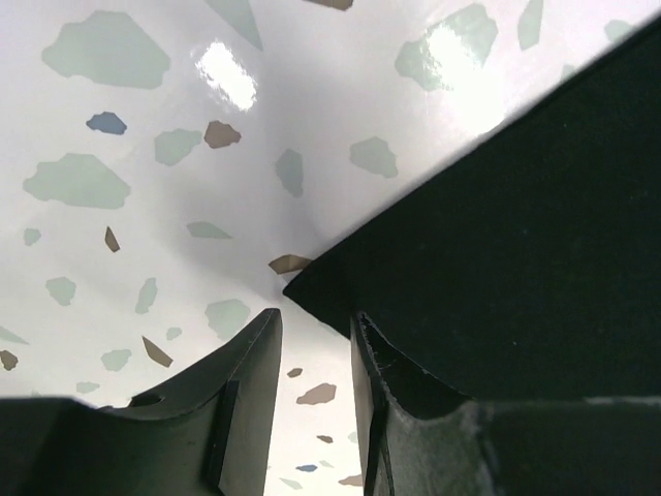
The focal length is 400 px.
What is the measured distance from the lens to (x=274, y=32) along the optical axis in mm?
110

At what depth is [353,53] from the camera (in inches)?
4.43

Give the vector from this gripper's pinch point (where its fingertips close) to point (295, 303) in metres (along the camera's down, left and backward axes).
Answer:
(-0.004, 0.008, -0.009)

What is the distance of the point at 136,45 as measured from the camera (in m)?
0.11

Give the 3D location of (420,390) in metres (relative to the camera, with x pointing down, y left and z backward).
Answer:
(0.027, -0.016, -0.077)

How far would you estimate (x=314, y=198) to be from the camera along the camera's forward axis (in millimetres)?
135

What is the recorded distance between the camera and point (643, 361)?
173 mm

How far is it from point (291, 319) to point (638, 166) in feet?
0.43

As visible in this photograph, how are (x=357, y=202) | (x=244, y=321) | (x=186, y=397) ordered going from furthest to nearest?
1. (x=244, y=321)
2. (x=357, y=202)
3. (x=186, y=397)

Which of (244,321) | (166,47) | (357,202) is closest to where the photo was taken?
(166,47)

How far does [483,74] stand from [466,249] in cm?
5.8

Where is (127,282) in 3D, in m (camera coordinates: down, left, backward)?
(0.012, 0.080, -0.153)

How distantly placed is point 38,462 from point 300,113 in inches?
4.23

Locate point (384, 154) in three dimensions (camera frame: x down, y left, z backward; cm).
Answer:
(-3.1, -1.5, -12.7)

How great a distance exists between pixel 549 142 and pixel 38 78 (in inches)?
6.08

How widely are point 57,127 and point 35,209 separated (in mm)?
33

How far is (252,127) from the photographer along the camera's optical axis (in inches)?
4.85

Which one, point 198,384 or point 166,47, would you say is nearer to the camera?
point 198,384

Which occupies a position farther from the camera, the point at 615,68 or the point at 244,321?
the point at 244,321

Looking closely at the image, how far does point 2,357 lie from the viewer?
0.568 feet

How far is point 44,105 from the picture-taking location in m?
0.12

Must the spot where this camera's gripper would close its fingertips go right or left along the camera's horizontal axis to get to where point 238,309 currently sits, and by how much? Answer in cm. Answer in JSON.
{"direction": "left", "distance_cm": 3.1}

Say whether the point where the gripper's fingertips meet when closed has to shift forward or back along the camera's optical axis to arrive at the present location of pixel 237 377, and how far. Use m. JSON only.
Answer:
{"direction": "back", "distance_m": 0.064}

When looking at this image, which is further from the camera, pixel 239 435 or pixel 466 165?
pixel 466 165

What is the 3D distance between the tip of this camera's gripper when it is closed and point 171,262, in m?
0.06

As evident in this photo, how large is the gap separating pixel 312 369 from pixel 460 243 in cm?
8.4

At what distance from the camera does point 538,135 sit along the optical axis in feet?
0.41
